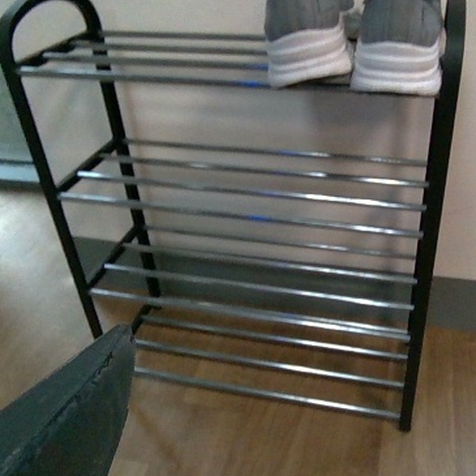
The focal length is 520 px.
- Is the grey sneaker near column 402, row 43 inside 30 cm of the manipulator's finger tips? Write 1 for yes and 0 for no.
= 0
